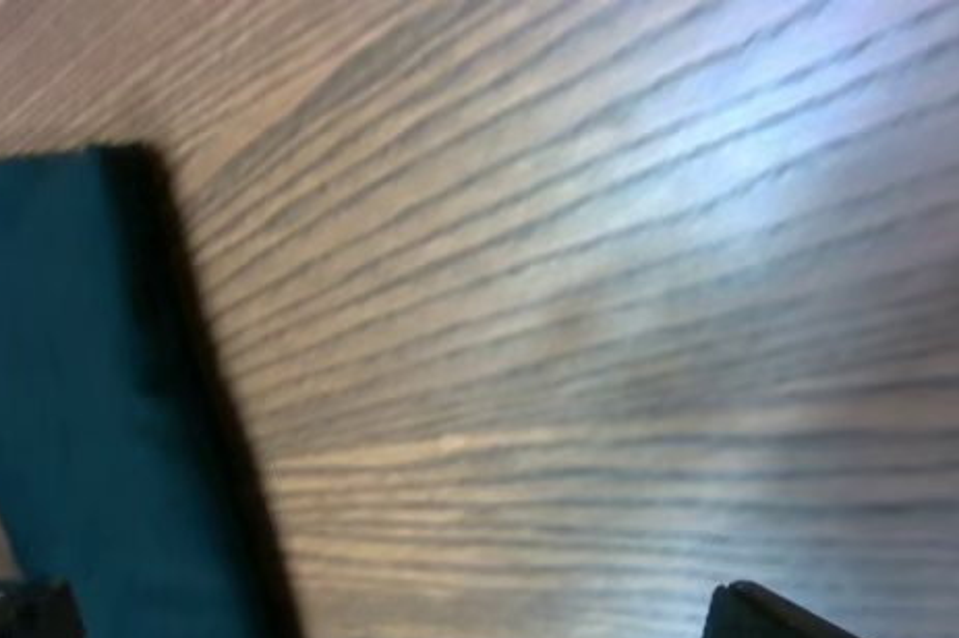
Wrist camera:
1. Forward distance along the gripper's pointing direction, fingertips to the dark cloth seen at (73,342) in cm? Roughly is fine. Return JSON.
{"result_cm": 17}
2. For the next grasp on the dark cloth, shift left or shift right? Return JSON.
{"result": "left"}
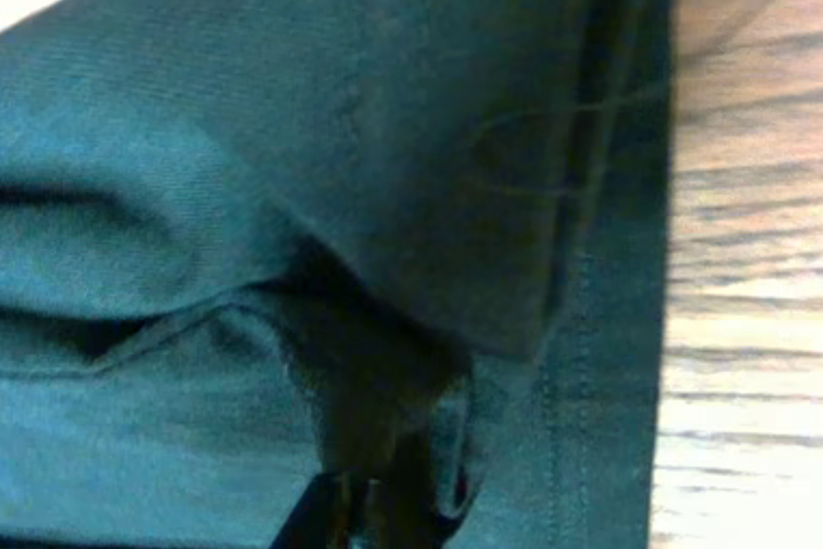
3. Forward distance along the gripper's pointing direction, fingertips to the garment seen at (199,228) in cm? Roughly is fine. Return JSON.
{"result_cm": 3}
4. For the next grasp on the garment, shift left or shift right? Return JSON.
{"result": "left"}
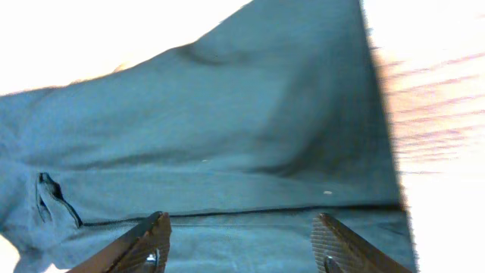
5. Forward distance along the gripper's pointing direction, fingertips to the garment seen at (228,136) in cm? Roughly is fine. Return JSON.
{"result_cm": 12}
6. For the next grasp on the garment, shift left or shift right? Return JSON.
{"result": "left"}
